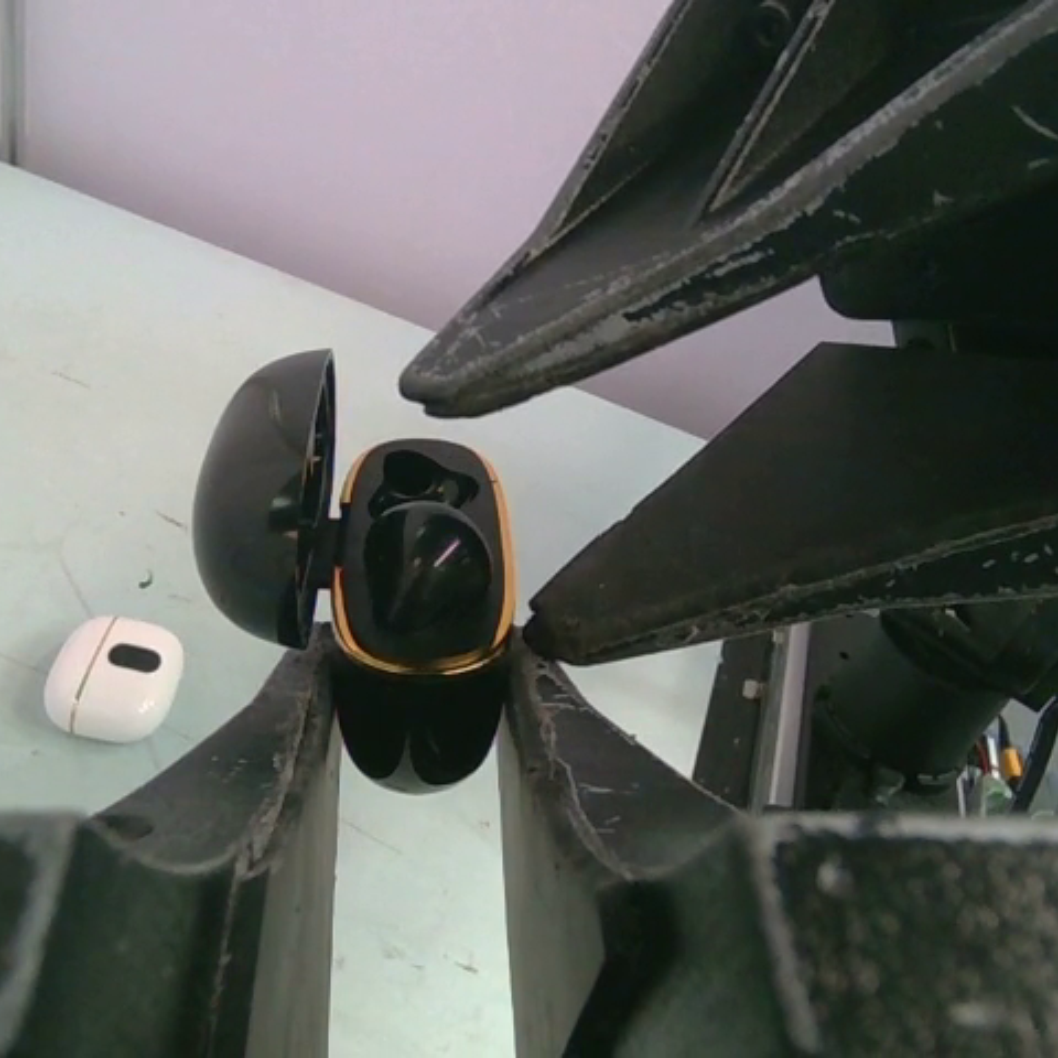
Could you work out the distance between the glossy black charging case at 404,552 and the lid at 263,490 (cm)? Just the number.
2.0
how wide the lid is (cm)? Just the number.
1.6
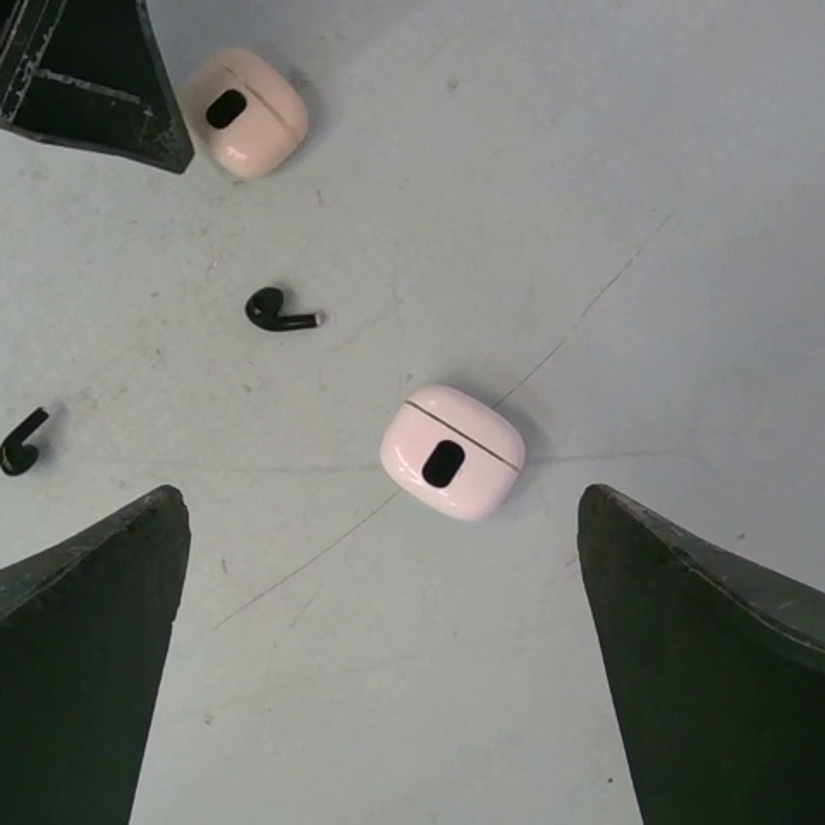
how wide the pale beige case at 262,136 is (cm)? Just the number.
5.1
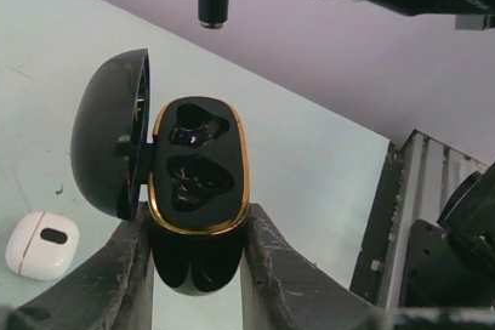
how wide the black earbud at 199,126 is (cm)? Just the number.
1.2
